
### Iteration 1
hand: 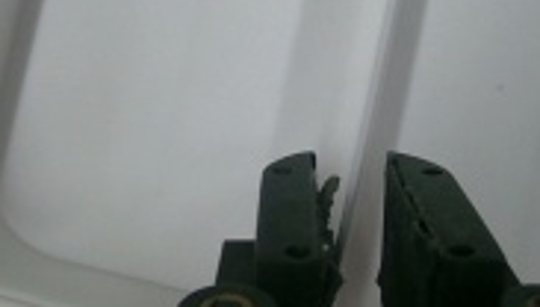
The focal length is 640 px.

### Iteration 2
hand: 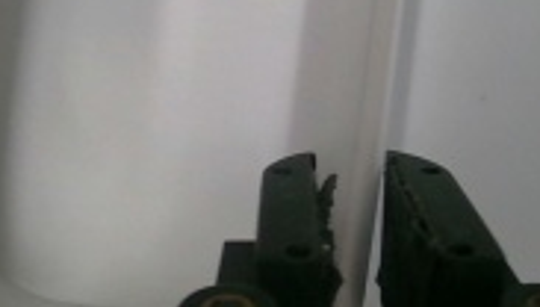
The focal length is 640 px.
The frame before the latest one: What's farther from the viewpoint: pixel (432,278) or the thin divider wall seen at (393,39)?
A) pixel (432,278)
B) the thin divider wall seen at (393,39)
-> B
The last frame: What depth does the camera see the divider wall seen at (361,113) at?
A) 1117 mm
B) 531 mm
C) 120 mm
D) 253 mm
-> C

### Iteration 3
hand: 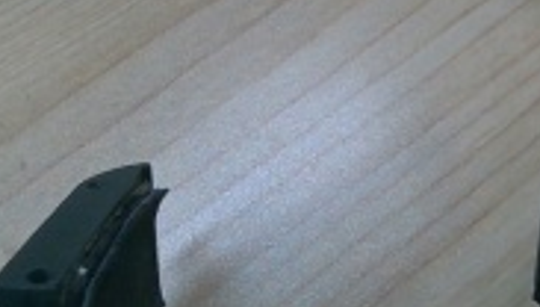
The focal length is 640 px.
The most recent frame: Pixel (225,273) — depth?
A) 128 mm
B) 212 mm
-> A
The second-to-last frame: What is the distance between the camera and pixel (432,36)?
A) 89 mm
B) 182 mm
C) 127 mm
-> C

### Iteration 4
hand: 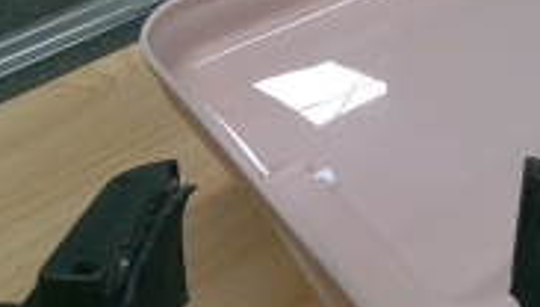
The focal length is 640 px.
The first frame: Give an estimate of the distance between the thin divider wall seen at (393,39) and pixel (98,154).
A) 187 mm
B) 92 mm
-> B
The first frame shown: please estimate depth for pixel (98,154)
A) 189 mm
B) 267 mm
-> A
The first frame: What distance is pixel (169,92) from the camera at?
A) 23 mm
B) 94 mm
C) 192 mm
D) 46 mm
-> C
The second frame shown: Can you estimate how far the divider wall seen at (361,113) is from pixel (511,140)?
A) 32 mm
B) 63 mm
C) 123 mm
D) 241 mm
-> A
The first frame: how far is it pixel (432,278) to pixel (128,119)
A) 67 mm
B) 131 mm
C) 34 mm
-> B
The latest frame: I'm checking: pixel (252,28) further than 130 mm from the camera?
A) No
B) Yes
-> B
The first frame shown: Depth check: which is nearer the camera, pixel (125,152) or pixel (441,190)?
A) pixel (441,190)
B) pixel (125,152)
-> A
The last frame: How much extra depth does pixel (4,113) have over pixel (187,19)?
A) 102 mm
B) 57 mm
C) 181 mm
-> A
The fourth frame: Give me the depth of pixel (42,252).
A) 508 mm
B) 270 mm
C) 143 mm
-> B
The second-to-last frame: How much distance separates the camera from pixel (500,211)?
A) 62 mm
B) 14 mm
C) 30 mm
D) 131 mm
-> D
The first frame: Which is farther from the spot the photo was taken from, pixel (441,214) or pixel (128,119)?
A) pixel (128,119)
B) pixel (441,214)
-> A
